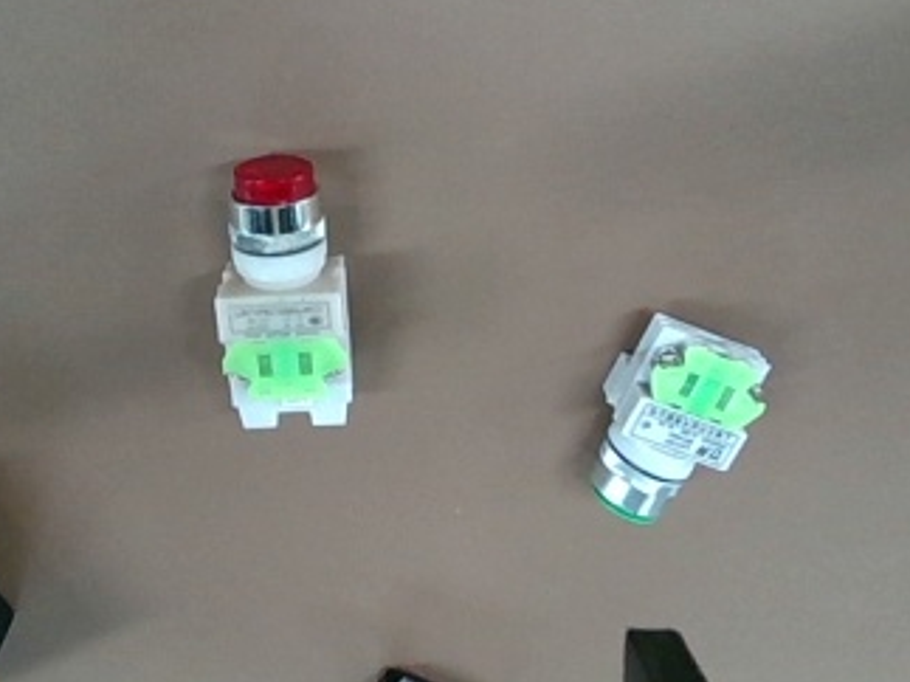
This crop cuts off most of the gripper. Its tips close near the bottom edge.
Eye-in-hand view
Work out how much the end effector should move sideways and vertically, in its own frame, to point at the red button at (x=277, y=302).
left 19 mm, then up 33 mm

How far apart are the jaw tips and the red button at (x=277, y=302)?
156 mm

